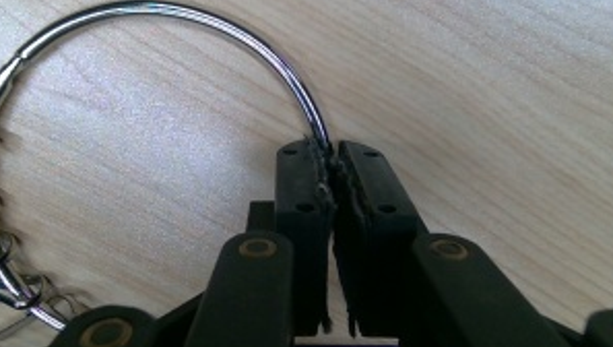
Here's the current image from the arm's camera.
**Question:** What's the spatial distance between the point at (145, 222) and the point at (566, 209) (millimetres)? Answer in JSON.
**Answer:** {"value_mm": 105}

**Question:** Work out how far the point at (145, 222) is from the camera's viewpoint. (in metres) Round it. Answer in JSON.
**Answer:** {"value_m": 0.11}

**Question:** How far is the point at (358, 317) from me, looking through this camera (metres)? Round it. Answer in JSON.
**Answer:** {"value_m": 0.08}

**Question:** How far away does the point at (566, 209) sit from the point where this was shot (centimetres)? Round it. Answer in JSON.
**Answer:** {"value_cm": 11}

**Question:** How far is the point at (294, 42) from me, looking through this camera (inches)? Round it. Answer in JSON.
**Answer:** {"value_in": 4}

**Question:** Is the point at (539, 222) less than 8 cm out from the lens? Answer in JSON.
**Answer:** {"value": false}

